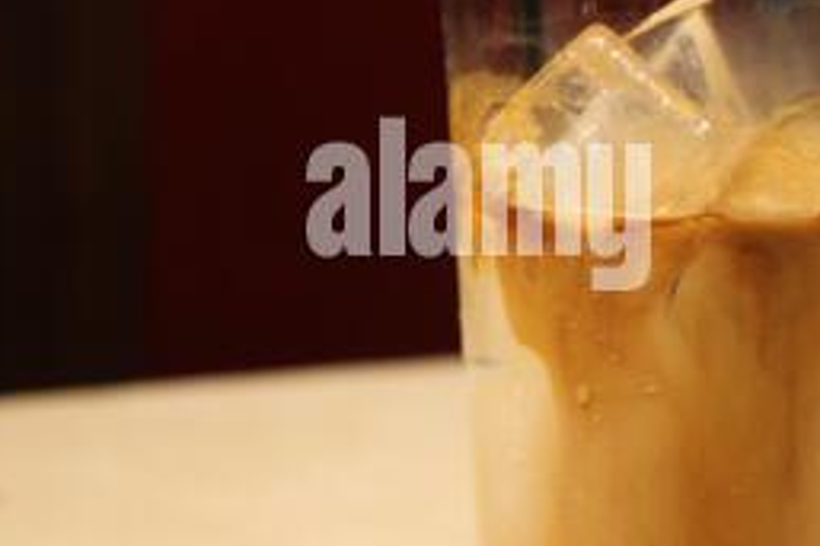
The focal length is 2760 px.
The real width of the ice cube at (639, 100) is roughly 29 millimetres.
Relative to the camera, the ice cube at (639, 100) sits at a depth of 416 millimetres.
